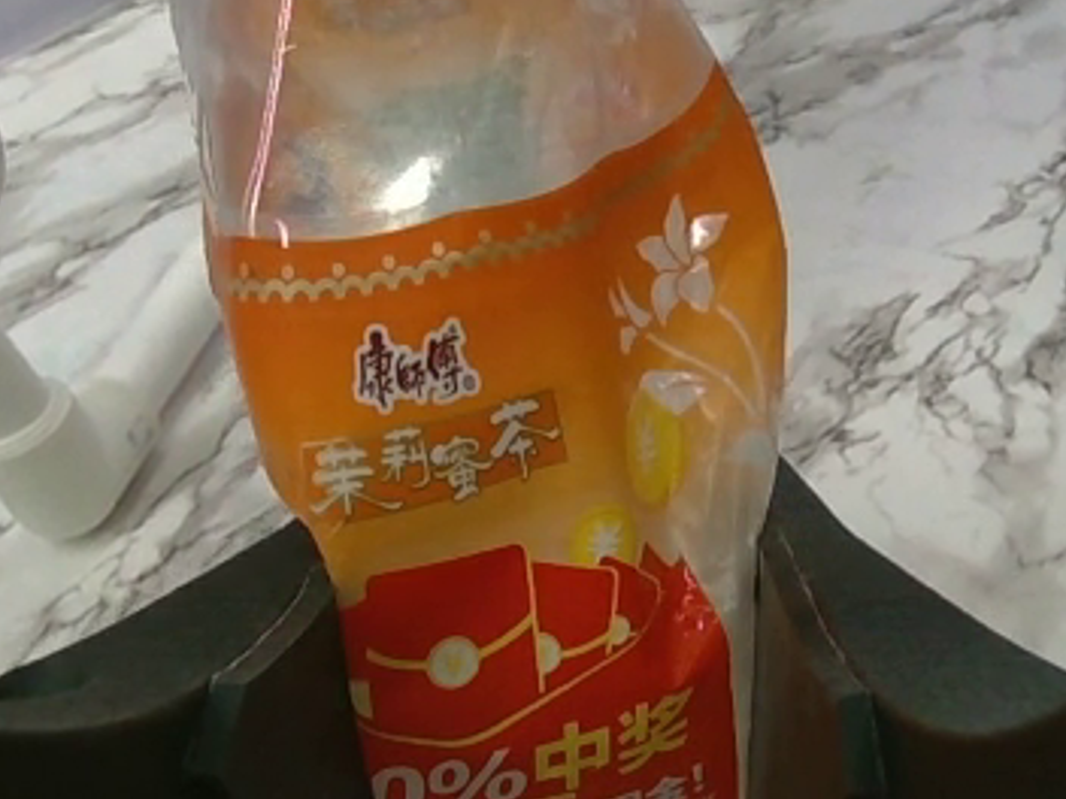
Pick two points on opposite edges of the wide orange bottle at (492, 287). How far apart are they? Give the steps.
Physical span: about 5.4 cm
Endpoints: (227, 328), (778, 244)
Span in pixels = sqrt((778 - 227)^2 + (328 - 244)^2) = 557 px
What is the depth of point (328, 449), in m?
0.099
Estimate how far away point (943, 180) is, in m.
0.443
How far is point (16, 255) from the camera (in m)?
0.503
